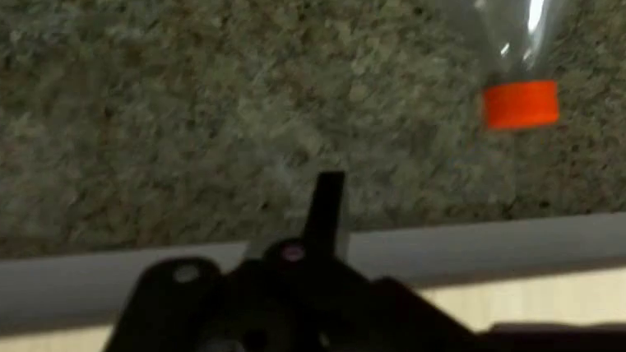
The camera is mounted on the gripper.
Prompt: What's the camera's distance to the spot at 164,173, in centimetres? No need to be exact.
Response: 51

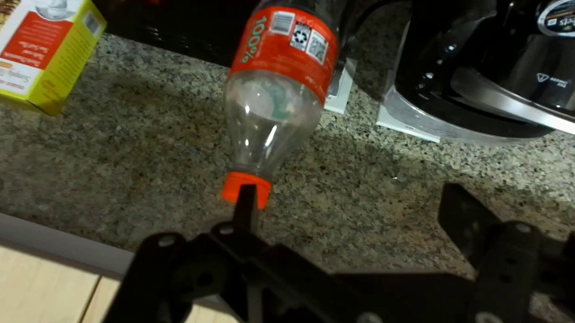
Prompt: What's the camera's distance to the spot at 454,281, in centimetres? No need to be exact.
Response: 9

